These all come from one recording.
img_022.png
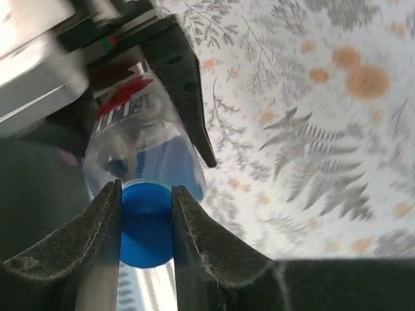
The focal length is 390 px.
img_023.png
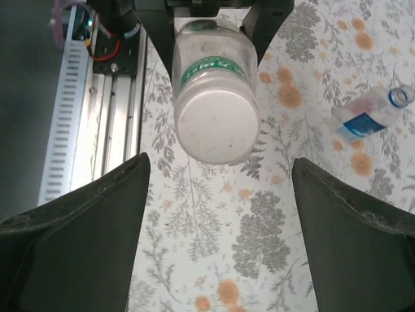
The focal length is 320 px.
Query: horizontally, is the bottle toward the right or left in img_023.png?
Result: right
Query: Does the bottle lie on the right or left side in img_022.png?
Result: left
